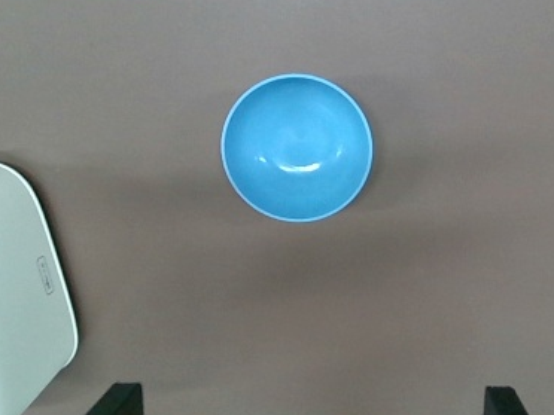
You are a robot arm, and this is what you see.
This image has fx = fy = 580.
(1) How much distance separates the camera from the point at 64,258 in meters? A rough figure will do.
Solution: Depth: 0.62 metres.
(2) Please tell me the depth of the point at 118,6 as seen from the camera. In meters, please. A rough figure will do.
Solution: Roughly 0.54 metres.
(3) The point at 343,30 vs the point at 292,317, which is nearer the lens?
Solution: It looks like the point at 343,30 is nearer.
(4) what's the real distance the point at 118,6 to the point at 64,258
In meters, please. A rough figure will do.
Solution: roughly 0.26 metres
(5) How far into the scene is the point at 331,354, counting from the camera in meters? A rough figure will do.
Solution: 0.62 metres, roughly.
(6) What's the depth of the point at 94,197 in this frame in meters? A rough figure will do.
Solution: I'd estimate 0.60 metres.
